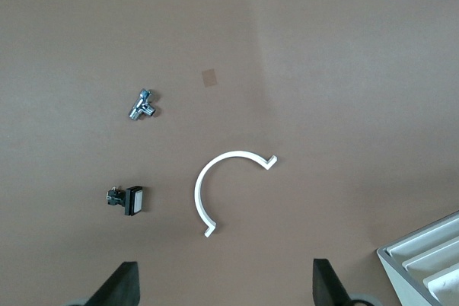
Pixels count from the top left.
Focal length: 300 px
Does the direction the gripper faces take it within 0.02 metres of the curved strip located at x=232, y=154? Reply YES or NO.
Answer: NO.
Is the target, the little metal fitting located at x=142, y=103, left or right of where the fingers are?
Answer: Left.
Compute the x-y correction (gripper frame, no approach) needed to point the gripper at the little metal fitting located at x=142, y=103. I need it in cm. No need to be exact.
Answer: Left: 18 centimetres, then up: 12 centimetres.
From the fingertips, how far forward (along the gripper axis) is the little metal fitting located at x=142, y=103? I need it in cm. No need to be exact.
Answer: 38 centimetres.
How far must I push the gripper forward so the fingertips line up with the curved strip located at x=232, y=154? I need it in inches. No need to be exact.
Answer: 15 inches.
